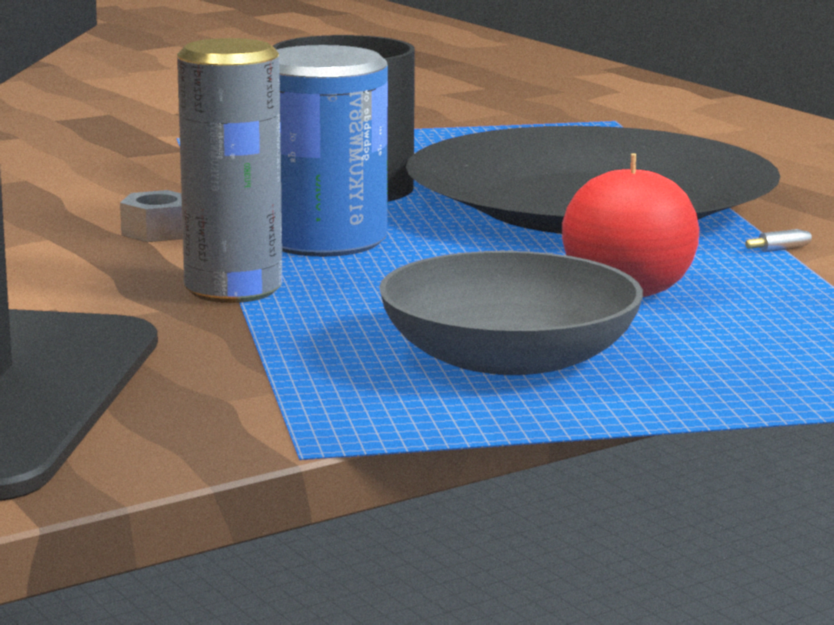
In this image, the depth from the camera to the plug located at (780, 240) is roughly 116.3 cm.
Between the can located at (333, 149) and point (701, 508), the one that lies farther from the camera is point (701, 508).
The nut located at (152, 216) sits 117.5 cm from the camera.
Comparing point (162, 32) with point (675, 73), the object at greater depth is point (675, 73).
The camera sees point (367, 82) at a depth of 112.7 cm.
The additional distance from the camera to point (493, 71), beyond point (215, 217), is 61.1 cm.
